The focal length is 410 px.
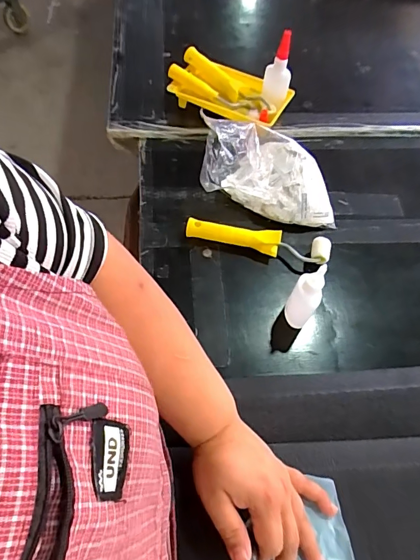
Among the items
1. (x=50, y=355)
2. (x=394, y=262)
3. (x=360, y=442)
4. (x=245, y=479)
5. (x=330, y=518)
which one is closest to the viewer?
(x=50, y=355)

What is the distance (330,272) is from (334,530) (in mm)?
313

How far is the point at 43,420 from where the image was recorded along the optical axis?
177mm

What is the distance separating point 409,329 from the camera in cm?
54.4

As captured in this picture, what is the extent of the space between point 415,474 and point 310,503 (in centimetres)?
12.5

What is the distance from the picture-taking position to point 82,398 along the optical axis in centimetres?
20.1

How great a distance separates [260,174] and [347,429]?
0.339 metres

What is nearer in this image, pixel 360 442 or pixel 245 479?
pixel 245 479

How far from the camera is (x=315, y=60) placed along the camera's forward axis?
84.7 cm

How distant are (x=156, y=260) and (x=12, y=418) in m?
0.414

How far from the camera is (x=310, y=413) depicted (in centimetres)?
46.5

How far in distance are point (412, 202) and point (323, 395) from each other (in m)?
0.390

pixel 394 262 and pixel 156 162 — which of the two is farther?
pixel 156 162

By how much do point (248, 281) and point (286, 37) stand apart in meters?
0.394

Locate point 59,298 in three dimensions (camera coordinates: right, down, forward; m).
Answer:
(-0.080, 0.010, 0.218)

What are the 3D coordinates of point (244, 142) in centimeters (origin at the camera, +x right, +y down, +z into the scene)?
(4.4, -17.7, 52.7)

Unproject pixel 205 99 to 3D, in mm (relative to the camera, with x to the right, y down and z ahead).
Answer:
(-8, -311, 702)

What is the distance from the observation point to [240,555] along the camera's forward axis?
34.7 cm

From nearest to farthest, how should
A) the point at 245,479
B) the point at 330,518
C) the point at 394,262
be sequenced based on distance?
the point at 245,479 → the point at 330,518 → the point at 394,262

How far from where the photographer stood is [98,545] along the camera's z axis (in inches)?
7.34

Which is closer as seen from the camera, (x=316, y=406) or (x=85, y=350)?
(x=85, y=350)

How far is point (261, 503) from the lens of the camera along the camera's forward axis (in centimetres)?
35.7

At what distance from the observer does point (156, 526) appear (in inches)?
11.17
